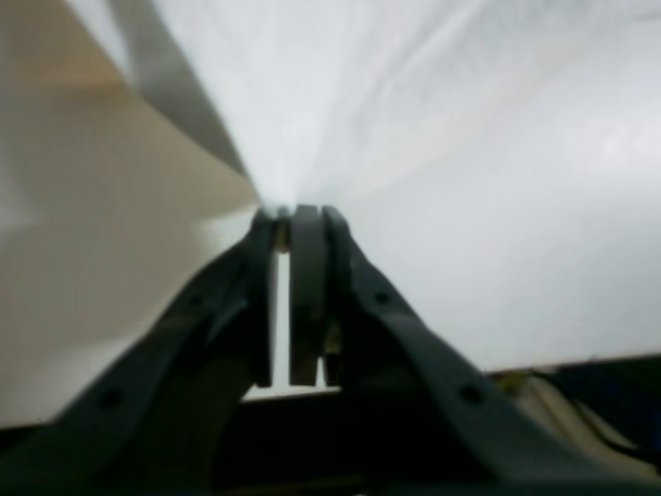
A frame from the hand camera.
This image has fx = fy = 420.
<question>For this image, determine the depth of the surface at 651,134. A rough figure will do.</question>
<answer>Approximately 17 cm</answer>
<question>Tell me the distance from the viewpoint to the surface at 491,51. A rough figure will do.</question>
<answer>Approximately 15 cm</answer>
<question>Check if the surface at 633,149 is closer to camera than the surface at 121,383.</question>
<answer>No</answer>
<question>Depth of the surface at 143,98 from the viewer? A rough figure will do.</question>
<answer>Approximately 14 cm</answer>
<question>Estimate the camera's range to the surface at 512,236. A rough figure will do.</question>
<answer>Approximately 17 cm</answer>
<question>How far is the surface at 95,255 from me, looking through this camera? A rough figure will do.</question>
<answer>Approximately 15 cm</answer>
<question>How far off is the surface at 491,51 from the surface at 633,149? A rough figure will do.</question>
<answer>Approximately 7 cm</answer>
